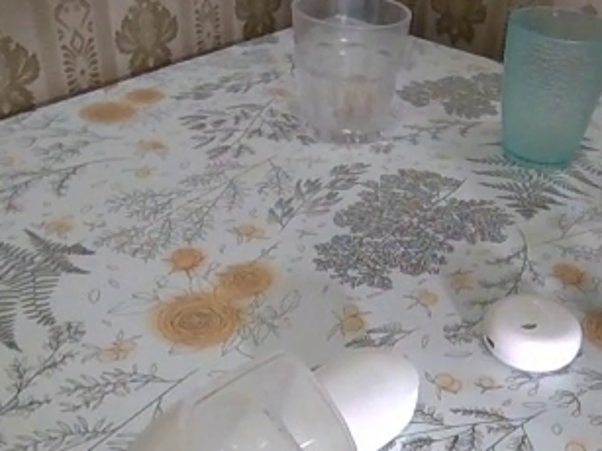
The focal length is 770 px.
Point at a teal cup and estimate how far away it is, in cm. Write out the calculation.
Pixel: (559, 50)
Edge pixels: (542, 165), (568, 10)
Span in pixels = sqrt((568 - 542)^2 + (165 - 10)^2) = 157 px
Physical span ≈ 11.1 cm
Depth = focal length * physical span / span in pixels = 770 * 11.1 / 157 = 54.4 cm
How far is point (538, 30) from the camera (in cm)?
55.2
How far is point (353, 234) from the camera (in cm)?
46.6
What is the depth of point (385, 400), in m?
0.32
